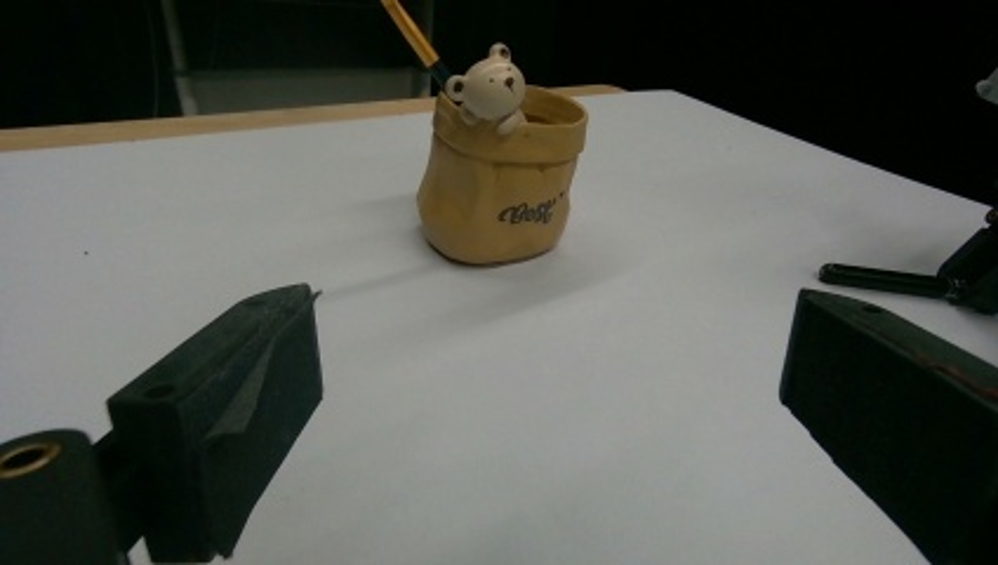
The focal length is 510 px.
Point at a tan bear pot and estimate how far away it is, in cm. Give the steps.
Location: (497, 180)
Endpoints: (429, 161), (568, 188)
Apparent size = √((568 − 429)² + (188 − 161)²) = 142 px
Real size ≈ 7.2 cm
Depth = focal length × real size / apparent size = 510 × 7.2 / 142 = 25.9 cm
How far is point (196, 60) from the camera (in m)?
1.445
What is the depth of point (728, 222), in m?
0.358
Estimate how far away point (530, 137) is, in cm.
23.5
